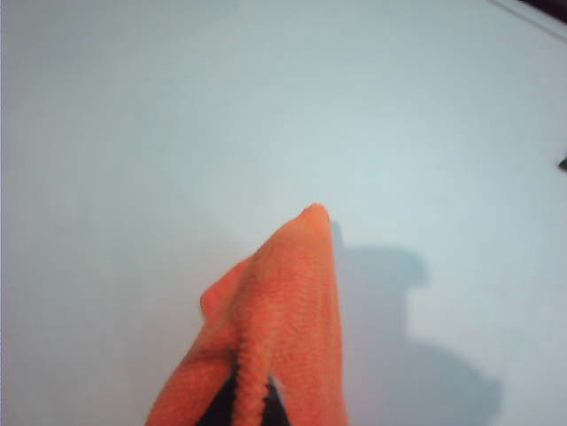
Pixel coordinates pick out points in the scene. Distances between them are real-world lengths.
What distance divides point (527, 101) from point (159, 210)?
0.33 m

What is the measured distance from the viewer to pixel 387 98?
35.7cm

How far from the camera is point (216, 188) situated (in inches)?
13.76

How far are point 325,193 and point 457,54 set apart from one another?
0.576ft

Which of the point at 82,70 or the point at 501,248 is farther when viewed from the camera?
the point at 82,70

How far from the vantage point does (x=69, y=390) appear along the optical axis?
30.6 centimetres

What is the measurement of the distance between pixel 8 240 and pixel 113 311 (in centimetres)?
12.6

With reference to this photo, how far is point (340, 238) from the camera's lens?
1.052 ft

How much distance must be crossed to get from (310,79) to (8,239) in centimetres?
30.7

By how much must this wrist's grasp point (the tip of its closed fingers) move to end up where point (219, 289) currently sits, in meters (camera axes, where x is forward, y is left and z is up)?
(0.220, 0.045, -0.024)

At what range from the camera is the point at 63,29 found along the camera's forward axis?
437 mm

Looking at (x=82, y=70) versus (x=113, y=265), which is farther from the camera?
(x=82, y=70)

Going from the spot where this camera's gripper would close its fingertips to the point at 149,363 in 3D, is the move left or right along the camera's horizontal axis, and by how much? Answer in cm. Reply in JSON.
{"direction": "left", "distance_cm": 9.6}

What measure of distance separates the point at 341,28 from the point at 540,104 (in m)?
0.19

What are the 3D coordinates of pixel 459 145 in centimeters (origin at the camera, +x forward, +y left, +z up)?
(33.4, -14.1, 5.4)

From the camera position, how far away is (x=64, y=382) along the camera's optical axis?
1.014 ft

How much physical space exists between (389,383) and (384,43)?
0.29m

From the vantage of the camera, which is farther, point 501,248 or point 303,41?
point 303,41

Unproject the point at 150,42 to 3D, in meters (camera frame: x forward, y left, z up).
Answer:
(0.415, 0.142, 0.173)

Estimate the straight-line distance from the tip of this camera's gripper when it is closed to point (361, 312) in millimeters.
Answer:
217

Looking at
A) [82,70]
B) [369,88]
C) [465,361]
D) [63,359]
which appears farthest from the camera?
[82,70]

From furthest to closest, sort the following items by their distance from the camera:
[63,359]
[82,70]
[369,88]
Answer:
[82,70], [369,88], [63,359]

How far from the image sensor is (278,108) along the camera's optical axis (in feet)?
1.21

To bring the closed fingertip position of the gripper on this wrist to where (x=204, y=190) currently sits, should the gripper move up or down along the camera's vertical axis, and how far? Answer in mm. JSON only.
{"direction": "up", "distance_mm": 56}

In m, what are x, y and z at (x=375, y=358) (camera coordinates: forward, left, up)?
(0.288, -0.062, -0.104)

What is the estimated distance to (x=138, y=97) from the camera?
0.39 metres

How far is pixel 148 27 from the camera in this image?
1.382ft
